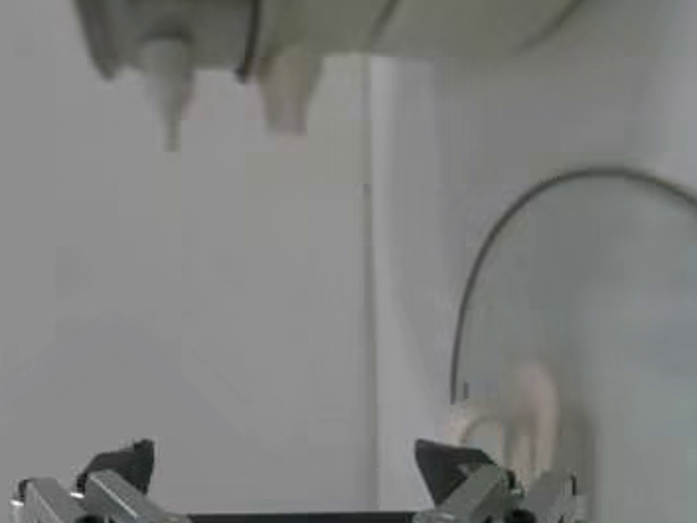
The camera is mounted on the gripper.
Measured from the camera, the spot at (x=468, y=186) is 0.431 m away.
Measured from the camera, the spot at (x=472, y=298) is 0.431 m away.
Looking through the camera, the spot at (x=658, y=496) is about 0.272 m away.
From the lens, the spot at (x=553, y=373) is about 0.342 m away.
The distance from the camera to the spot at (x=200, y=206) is 0.608 m.
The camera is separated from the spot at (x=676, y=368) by 0.263 m.
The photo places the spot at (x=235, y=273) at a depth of 0.618 m.
